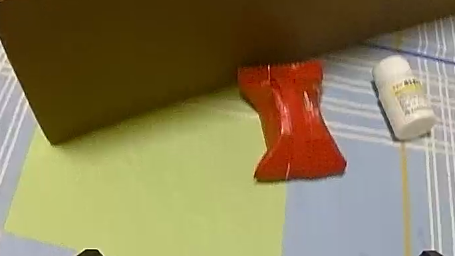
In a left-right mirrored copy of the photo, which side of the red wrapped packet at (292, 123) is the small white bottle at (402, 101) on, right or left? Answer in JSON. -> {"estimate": "left"}
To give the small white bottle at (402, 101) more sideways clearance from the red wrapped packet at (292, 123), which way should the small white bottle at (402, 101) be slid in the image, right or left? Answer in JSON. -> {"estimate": "right"}
